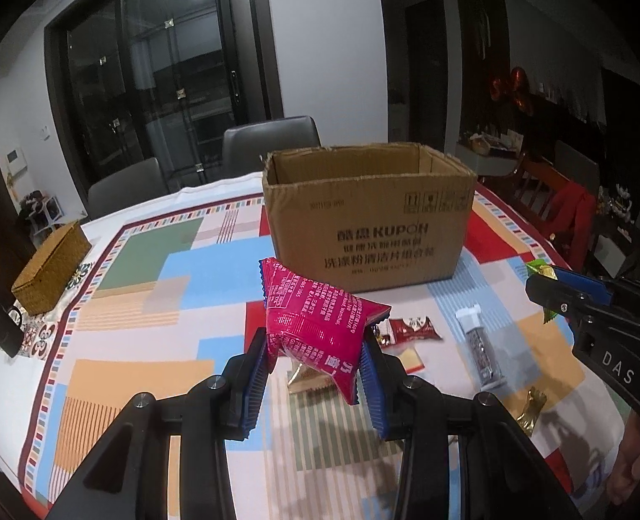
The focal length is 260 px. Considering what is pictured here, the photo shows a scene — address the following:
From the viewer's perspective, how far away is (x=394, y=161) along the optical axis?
0.355 metres

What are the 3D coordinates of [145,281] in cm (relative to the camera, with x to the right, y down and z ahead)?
(-30.0, 3.4, 37.1)

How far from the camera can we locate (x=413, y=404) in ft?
0.209

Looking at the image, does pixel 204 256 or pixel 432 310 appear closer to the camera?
pixel 432 310

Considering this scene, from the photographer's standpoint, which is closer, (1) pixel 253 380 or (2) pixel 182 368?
(1) pixel 253 380

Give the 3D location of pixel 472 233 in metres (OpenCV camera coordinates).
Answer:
(0.272, -0.049, 0.400)

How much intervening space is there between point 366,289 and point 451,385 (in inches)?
6.04

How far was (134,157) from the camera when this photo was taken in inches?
50.86

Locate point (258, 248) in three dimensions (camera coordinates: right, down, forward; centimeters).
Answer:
(-9.9, -2.0, 41.2)

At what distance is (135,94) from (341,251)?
169.0 centimetres

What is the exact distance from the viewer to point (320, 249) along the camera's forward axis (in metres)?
0.267

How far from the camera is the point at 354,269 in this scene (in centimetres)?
28.9

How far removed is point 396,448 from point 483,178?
2.715 ft

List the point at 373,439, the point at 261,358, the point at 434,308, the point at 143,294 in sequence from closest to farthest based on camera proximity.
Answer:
1. the point at 261,358
2. the point at 373,439
3. the point at 434,308
4. the point at 143,294

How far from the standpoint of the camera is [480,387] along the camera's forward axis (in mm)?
205

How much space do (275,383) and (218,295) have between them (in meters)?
0.157

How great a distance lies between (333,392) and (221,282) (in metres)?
0.225

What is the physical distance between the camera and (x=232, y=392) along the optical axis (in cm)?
6.8

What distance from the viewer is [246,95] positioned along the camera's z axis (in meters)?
1.186

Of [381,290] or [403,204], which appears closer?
[403,204]

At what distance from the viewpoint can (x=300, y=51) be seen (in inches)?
39.07

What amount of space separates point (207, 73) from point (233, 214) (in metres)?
1.180

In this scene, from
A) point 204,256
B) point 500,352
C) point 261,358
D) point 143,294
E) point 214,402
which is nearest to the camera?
point 214,402
